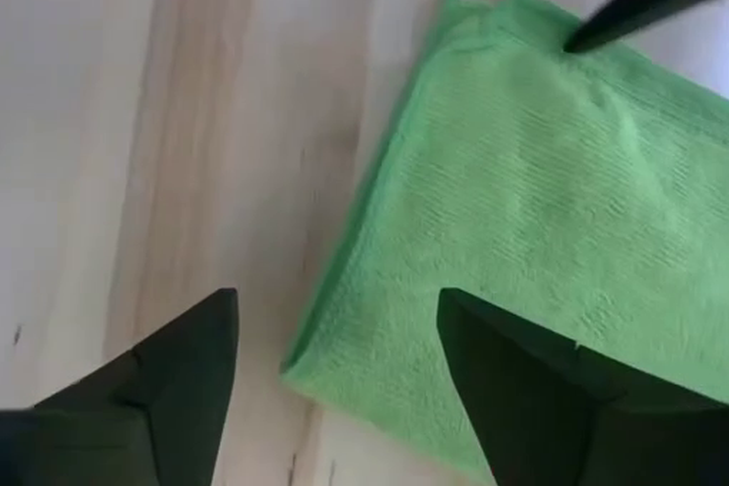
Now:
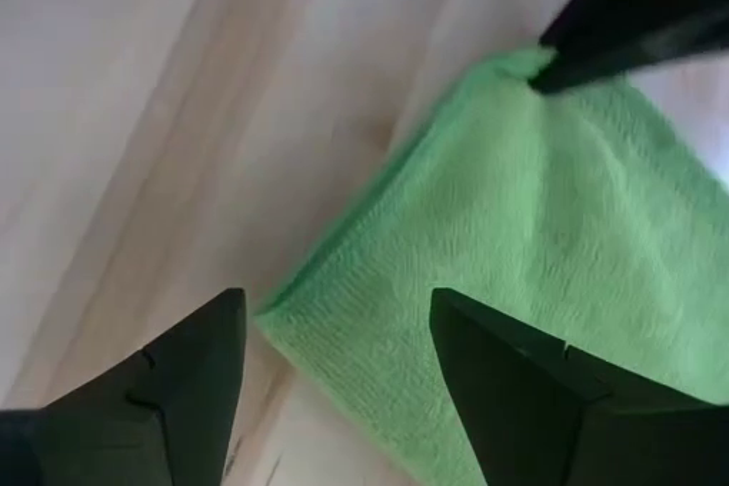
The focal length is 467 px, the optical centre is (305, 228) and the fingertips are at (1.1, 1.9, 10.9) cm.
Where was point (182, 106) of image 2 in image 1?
[158, 175]
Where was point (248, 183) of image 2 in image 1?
[236, 231]
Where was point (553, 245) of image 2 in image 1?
[548, 217]
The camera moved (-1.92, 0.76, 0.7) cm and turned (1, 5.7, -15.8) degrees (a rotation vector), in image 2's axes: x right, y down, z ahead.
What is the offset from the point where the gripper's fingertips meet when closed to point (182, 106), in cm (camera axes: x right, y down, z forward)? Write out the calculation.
Match in image 1: (158, 175)
Lens distortion: small
Corrected for the turn = (158, 175) rotated by (-1, -5.7, 15.8) degrees = (126, 136)
Disparity in x = 126 - 182 = -56 px
Pixels from centre = 126 - 305 = -179 px
Depth = (focal length × move right - pixels from centre × move ahead) / disparity = (467 × (-1.92) - (-179) × 0.7) / (-56) = (-896.64 - (-125.3)) / (-56) = -771.34 / (-56) = 13.8 cm
Right of the camera = (x - centre x) × depth / focal length = (182 - 305) × 13.8 / 467 = -3.6 cm
Down from the camera = (y - centre y) × depth / focal length = (106 - 228) × 13.8 / 467 = -3.6 cm
Offset = (right, down, depth) - fingertips = (-3.6, -3.6, 13.8) - (1.1, 1.9, 10.9) = (-4.7, -5.5, 2.9) cm
Between the fingers? no
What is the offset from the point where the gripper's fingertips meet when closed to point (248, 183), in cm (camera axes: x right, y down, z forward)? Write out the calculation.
Match in image 1: (236, 231)
Lens distortion: small
Corrected for the turn = (236, 231) rotated by (-1, -5.7, 15.8) degrees = (189, 213)
Disparity in x = 189 - 248 = -59 px
Pixels from centre = 189 - 305 = -116 px
Depth = (focal length × move right - pixels from centre × move ahead) / disparity = (467 × (-1.92) - (-116) × 0.7) / (-59) = (-896.64 - (-81.2)) / (-59) = -815.44 / (-59) = 13.8 cm
Right of the camera = (x - centre x) × depth / focal length = (248 - 305) × 13.8 / 467 = -1.7 cm
Down from the camera = (y - centre y) × depth / focal length = (183 - 228) × 13.8 / 467 = -1.3 cm
Offset = (right, down, depth) - fingertips = (-1.7, -1.3, 13.8) - (1.1, 1.9, 10.9) = (-2.8, -3.2, 2.9) cm
Between the fingers? no
